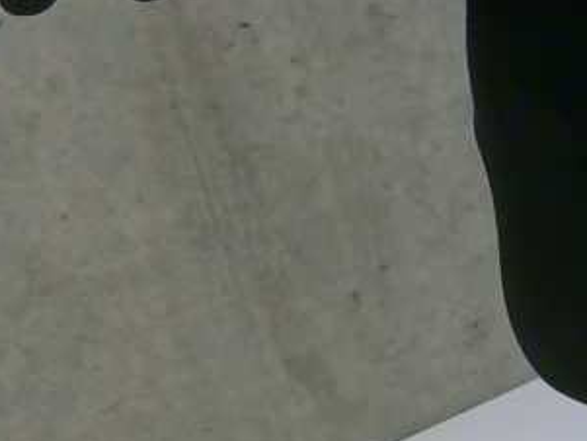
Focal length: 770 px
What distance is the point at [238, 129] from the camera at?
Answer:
70.9 centimeters
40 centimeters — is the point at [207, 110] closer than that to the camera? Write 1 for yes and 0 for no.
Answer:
0
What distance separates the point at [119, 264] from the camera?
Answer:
66.7 centimeters
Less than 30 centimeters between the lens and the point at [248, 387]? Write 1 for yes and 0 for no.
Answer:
0
